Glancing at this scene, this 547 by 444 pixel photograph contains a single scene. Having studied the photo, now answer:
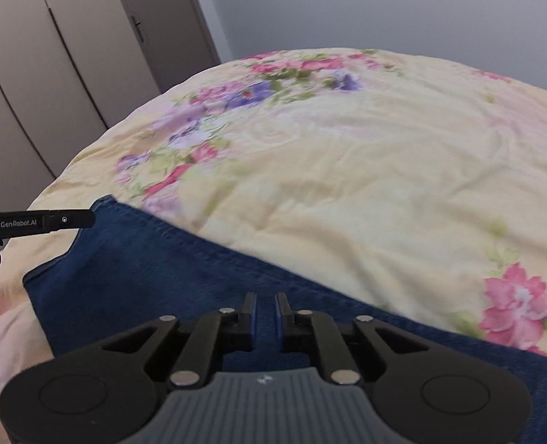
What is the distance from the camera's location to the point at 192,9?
72.27 inches

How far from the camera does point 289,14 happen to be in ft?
5.36

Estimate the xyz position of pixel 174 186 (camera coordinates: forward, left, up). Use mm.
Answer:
(280, 106, 39)

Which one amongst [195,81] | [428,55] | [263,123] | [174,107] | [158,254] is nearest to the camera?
[158,254]

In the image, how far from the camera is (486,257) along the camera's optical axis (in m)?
0.15

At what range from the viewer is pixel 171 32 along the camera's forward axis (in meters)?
1.81

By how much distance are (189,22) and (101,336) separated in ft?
8.56

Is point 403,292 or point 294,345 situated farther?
point 403,292

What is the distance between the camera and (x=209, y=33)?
6.845 feet

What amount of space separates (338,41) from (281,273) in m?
1.95

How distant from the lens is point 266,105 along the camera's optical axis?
399mm

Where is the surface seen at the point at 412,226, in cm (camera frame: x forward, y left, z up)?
(19.1, -10.6, -0.2)

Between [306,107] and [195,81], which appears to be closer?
[306,107]

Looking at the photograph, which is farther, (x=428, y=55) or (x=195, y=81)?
(x=428, y=55)

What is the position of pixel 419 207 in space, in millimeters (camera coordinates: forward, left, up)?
(200, -118, 12)

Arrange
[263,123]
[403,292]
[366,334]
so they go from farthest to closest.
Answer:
[263,123]
[403,292]
[366,334]

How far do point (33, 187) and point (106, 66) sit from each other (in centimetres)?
78.7

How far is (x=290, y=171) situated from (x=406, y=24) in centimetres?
164.0

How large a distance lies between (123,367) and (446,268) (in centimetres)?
18.9

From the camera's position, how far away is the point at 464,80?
36.3 cm

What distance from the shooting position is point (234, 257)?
208 millimetres

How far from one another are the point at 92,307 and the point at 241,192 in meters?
0.18

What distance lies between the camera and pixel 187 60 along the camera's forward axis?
205.0 cm
